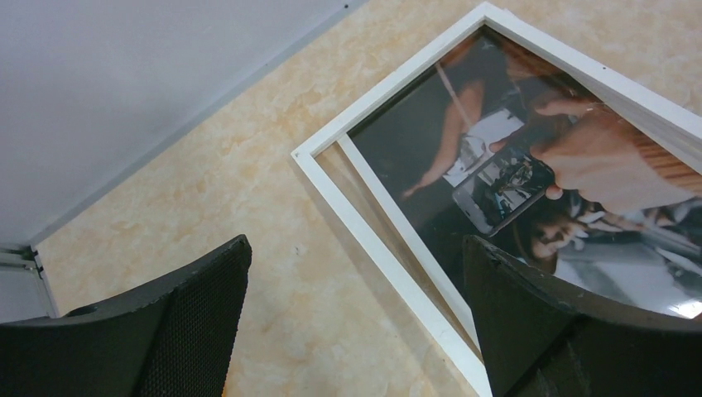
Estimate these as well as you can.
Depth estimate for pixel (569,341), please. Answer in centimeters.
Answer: 7.2 centimeters.
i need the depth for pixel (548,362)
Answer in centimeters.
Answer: 8.1 centimeters.
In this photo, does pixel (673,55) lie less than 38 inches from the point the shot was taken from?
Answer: Yes.
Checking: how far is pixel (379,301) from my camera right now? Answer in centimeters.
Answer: 42.0 centimeters.
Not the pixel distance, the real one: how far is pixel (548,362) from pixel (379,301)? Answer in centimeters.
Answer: 35.0 centimeters.
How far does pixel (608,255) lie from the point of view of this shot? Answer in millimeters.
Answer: 361 millimeters.
